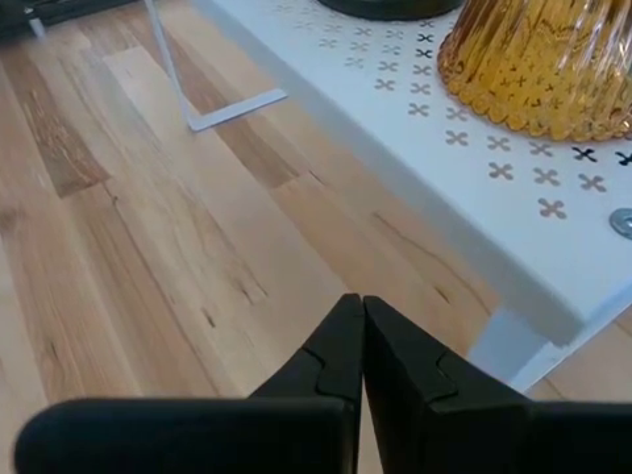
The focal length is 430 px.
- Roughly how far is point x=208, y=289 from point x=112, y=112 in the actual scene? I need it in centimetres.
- 21.4 cm
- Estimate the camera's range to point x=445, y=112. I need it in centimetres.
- 12.5 cm
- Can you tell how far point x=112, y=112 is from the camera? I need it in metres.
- 0.380 m
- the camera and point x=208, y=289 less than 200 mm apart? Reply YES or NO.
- NO
